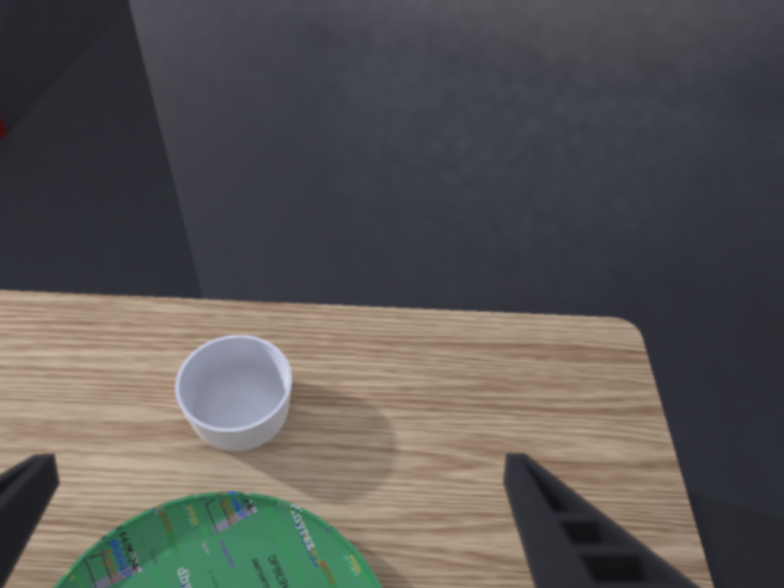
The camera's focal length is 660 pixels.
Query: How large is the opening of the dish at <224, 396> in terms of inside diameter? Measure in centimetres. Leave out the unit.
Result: 6.1
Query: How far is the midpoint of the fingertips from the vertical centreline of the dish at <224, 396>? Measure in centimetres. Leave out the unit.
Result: 16.6
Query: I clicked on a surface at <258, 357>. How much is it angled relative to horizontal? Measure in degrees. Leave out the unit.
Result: 83
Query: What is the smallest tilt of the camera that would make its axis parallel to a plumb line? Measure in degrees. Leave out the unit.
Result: 41
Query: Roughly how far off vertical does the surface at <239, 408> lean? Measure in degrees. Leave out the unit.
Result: 90
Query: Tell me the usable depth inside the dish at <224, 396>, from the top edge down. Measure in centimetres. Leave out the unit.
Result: 2.7
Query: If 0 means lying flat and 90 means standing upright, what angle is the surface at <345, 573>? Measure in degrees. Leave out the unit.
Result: 21
